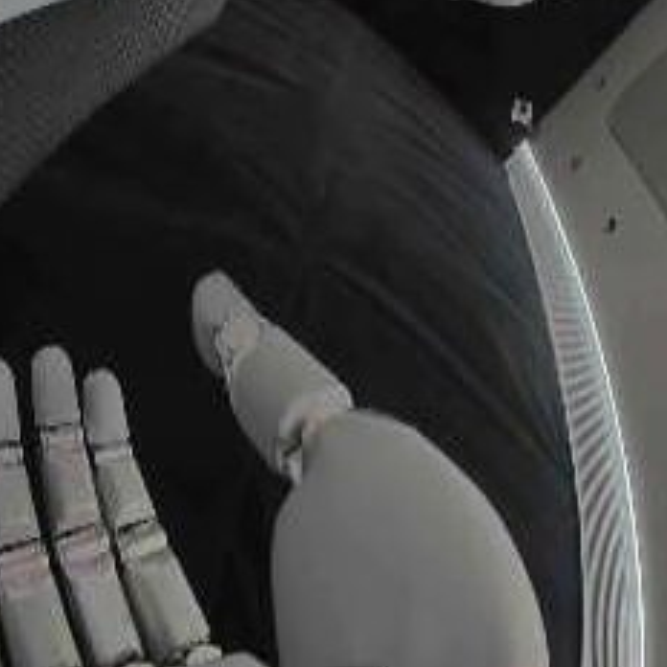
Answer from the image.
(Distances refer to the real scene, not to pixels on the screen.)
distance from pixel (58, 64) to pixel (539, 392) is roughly 5 feet
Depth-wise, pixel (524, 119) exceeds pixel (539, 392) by 4 feet.
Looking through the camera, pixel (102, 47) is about 1 foot away.
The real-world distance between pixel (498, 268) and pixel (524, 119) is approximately 5 feet.
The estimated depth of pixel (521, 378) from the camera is 5 feet.
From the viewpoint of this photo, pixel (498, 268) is 6 feet away.
